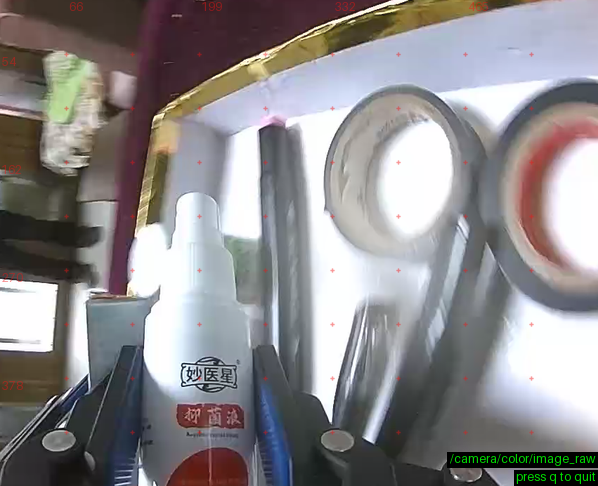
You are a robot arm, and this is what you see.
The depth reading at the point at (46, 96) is 248.6 centimetres.
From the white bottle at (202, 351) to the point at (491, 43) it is 11.2 centimetres.
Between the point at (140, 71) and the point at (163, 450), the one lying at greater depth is the point at (140, 71).
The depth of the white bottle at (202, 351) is 9.5 centimetres.
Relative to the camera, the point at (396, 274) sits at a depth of 13.9 centimetres.
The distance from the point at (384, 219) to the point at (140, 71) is 27.2 centimetres.
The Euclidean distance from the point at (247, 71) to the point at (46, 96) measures 302.8 centimetres.
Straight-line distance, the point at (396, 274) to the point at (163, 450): 8.9 centimetres.
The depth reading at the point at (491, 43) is 10.4 centimetres.
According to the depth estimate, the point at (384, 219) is 14.3 centimetres from the camera.
